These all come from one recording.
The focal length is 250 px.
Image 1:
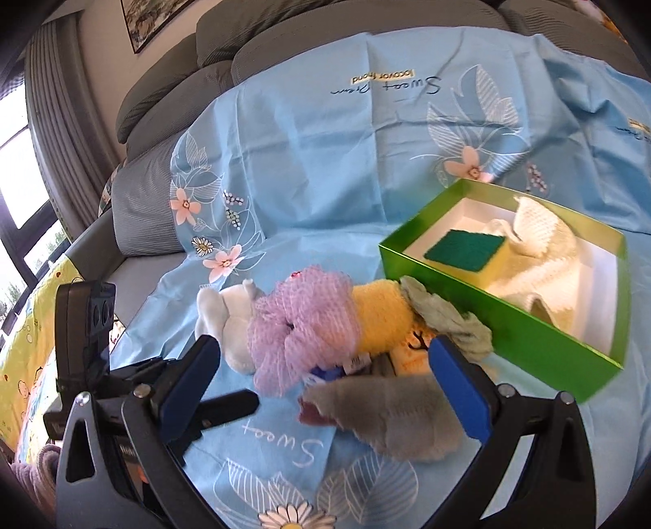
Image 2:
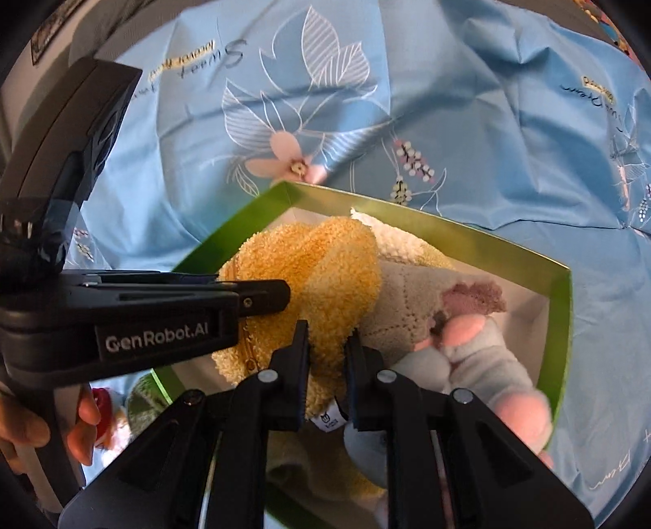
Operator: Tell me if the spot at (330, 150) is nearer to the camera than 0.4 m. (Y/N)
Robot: Y
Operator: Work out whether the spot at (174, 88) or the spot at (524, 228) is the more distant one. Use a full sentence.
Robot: Ranking the spot at (174, 88) and the spot at (524, 228) by depth, the farther comes out as the spot at (524, 228).
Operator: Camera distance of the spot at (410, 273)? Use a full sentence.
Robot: In camera coordinates, the spot at (410, 273) has a depth of 0.121 m.
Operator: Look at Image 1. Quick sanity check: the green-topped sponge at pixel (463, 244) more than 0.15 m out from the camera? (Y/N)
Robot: Y
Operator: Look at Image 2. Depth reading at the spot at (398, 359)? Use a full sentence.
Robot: Relative to the camera, the spot at (398, 359) sits at a depth of 0.100 m.
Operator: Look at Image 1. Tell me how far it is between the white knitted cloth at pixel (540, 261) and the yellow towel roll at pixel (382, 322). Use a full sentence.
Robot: The straight-line distance between the white knitted cloth at pixel (540, 261) and the yellow towel roll at pixel (382, 322) is 0.218 m.
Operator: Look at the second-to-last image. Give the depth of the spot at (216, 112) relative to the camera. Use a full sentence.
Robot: Looking through the camera, the spot at (216, 112) is about 0.436 m away.
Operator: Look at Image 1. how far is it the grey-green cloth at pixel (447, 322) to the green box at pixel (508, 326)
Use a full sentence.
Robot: The grey-green cloth at pixel (447, 322) and the green box at pixel (508, 326) sit about 0.059 m from each other.
